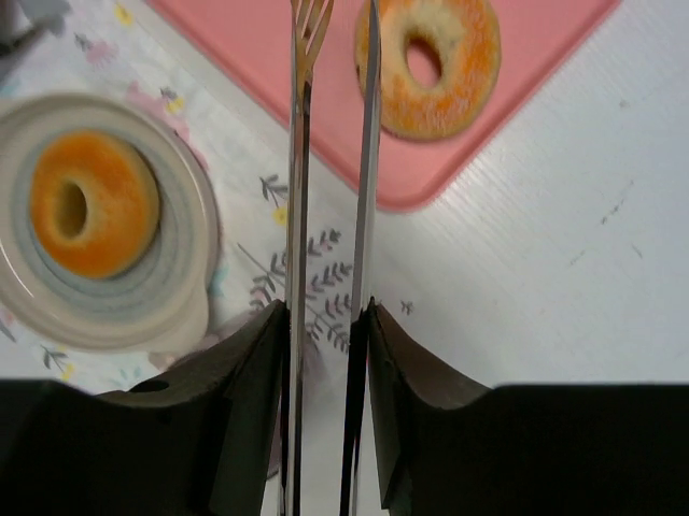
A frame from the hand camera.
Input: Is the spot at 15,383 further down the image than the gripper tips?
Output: Yes.
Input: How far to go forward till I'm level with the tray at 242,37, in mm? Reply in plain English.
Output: Counting only the direction the gripper points, the tray at 242,37 is ahead of the jaw tips by 209mm.
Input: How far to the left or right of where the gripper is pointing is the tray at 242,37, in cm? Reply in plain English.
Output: Measured left/right from the fingertips, the tray at 242,37 sits 6.3cm to the left.
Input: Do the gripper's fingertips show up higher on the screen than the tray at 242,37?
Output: No.
